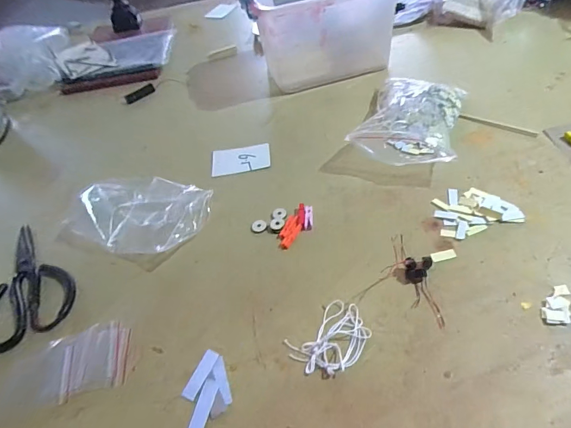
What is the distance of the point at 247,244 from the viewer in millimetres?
481

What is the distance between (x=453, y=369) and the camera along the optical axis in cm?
33.7

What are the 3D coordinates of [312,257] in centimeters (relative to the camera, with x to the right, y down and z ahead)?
(3.3, 5.3, 44.9)

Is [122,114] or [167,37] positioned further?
[167,37]

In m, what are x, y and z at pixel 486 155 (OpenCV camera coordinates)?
(0.292, -0.085, 0.516)

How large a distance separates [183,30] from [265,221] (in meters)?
0.76

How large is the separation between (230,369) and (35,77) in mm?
892

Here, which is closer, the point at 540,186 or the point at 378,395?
the point at 378,395

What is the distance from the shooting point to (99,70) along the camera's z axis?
890 mm

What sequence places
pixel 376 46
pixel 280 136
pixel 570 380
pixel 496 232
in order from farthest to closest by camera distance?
pixel 376 46 → pixel 280 136 → pixel 496 232 → pixel 570 380

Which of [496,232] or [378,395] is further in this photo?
[496,232]

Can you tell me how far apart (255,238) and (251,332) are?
0.13 metres

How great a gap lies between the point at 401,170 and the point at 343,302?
0.733 feet

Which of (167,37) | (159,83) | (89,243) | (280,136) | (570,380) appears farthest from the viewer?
(167,37)

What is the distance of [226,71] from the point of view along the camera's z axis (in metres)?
0.85

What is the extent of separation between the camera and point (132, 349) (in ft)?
1.34

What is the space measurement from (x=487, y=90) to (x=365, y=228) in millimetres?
395

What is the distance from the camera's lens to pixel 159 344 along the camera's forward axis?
0.41 meters

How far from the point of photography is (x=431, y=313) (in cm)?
37.5

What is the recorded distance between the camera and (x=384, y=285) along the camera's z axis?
16.00 inches

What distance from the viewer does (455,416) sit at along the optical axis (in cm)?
31.3

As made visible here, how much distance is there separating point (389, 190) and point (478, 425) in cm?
28.8

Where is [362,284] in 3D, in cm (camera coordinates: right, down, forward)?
(8.7, 7.9, 41.2)
